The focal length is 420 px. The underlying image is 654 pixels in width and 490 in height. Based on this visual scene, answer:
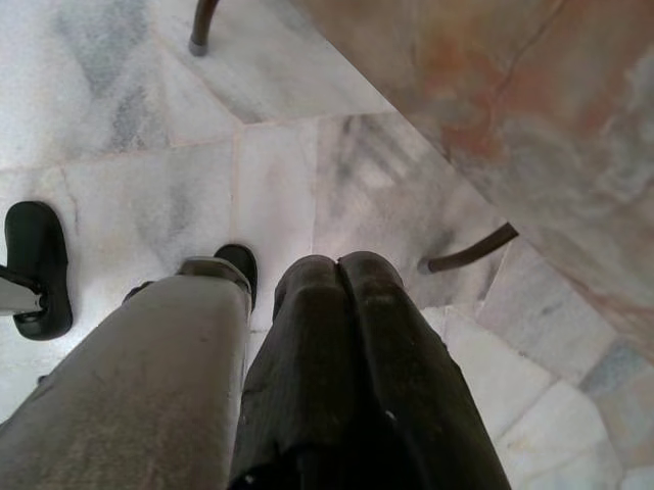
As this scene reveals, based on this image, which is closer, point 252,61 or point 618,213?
point 618,213

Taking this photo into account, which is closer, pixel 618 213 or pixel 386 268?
pixel 386 268

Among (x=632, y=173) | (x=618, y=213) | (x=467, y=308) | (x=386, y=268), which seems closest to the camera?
(x=386, y=268)

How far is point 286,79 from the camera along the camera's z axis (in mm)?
604

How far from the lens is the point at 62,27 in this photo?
56.0cm

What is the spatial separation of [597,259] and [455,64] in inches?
8.82

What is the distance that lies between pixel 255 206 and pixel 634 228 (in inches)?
18.31

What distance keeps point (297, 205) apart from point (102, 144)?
0.951 feet

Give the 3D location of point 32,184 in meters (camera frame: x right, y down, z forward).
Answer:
(-0.410, -0.077, 0.575)

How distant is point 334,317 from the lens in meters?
0.068

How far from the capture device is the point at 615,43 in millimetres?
180

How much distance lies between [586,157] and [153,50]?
1.830 feet

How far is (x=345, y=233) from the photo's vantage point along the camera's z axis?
2.119 ft

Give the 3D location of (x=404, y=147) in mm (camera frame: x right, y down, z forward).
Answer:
(124, -143, 640)

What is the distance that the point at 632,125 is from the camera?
0.210 meters

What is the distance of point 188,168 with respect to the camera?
23.66 inches

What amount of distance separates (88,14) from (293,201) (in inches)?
14.84

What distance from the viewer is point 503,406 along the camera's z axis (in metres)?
0.736

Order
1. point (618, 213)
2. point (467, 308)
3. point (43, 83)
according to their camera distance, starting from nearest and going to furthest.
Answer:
point (618, 213) < point (43, 83) < point (467, 308)

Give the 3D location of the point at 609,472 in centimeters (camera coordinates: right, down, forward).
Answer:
(55.6, 45.5, 79.9)

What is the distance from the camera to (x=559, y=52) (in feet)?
0.667

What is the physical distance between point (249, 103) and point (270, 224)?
0.588ft

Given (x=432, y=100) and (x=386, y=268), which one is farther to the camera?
(x=432, y=100)
